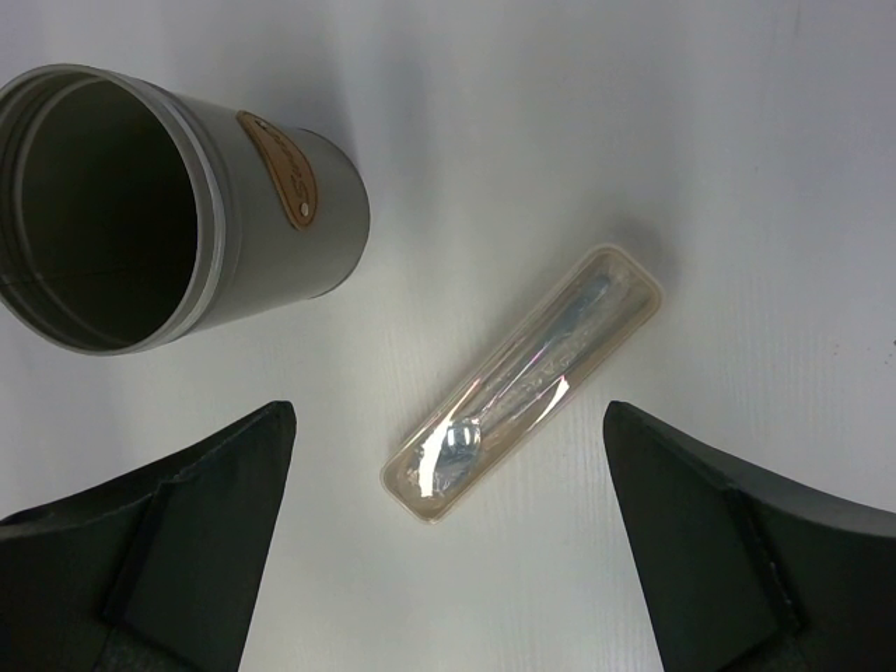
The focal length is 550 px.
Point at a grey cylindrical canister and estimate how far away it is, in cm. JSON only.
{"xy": [165, 216], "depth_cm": 30.8}
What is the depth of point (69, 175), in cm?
24.3
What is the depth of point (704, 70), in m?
0.275
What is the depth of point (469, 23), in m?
0.295
